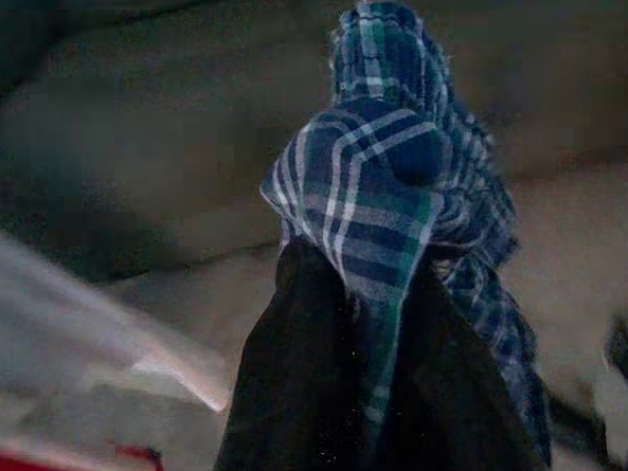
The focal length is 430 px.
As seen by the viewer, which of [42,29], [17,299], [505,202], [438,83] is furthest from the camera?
[42,29]

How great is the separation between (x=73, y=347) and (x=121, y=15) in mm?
717

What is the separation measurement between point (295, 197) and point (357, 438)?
0.128 feet

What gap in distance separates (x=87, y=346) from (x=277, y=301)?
0.52 meters

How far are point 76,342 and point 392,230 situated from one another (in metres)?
0.53

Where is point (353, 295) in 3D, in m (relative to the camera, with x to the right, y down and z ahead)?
(0.006, 0.009, 0.065)

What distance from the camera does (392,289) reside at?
0.06m

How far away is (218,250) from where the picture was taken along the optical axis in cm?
85.3

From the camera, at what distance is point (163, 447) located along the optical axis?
78.2 centimetres

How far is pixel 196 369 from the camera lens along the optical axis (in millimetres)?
662

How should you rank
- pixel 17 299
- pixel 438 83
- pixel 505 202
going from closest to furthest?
pixel 438 83, pixel 505 202, pixel 17 299

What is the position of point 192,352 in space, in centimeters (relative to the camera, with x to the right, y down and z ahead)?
(-18.7, 18.0, 66.3)

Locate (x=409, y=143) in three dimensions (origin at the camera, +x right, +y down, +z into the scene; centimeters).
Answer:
(1.7, -1.6, 7.5)

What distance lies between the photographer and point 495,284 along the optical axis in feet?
0.44

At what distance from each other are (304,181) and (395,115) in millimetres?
21

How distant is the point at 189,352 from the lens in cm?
65.3

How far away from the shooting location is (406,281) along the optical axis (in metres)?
0.06

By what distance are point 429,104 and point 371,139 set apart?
0.04 m

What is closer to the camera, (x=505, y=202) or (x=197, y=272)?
(x=505, y=202)

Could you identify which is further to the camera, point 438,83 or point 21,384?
point 21,384

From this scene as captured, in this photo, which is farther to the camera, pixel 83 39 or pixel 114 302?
pixel 83 39

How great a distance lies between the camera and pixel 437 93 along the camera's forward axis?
110 millimetres

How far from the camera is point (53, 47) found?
34.17 inches
